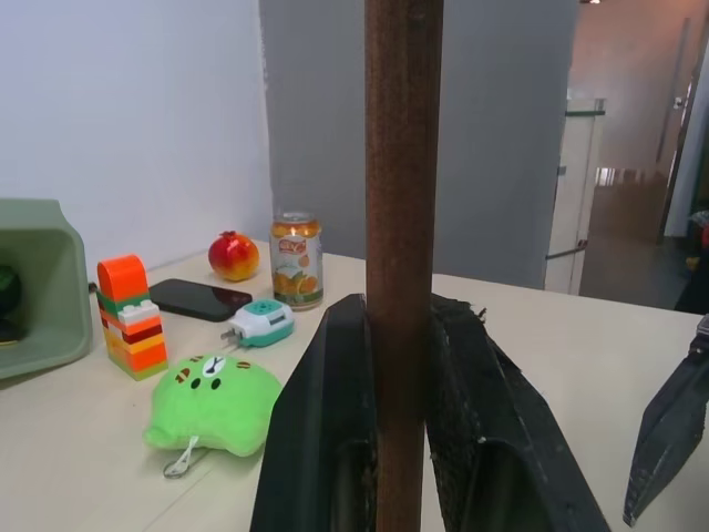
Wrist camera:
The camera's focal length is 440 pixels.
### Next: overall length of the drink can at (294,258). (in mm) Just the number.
122

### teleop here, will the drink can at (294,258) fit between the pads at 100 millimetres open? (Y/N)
Y

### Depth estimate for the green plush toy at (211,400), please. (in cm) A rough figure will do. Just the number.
31

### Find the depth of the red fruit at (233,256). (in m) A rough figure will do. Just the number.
0.63

